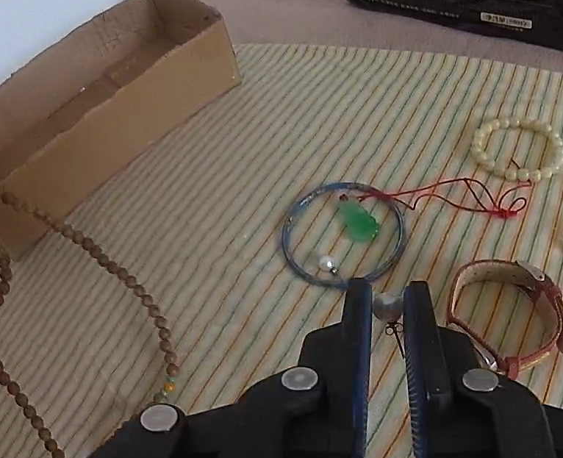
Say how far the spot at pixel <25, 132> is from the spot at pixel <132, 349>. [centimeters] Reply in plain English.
In the real scene, the spot at pixel <25, 132> and the spot at pixel <132, 349> are separated by 30.0 cm, point to point.
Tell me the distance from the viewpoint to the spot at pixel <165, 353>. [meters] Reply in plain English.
The camera is separated from the spot at pixel <165, 353> by 0.240 m.
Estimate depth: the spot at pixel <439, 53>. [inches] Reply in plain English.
In this image, the depth of the spot at pixel <439, 53> is roughly 13.4 in.
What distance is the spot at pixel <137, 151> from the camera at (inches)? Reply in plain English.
The camera sees the spot at pixel <137, 151> at a depth of 13.7 in.
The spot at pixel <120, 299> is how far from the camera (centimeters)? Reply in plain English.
From where the picture was taken, the spot at pixel <120, 299> is about 27.1 cm away.
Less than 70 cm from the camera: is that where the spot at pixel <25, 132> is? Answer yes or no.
Yes
